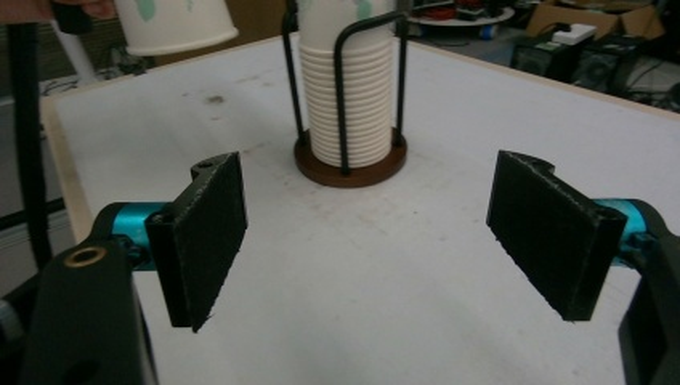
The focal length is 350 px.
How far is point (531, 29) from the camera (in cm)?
226.4
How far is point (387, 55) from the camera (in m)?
0.255
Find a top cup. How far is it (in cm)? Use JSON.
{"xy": [326, 16], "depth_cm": 22.6}
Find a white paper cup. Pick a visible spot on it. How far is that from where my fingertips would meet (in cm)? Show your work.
Where the fingertips would meet: pixel (366, 218), depth ≈ 11.2 cm
White paper cup: pixel (169, 28), depth ≈ 20.7 cm
Forward = object depth − fingertip depth = 20.7 − 11.2 = 9.5 cm
Right of the fingertips ≈ -11.0 cm
Down from the fingertips ≈ -10.7 cm
Distance = √(forward² + right² + down²) = √(9.5² + (-11.0)² + (-10.7)²) = 18.0 cm
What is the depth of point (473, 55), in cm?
243.3
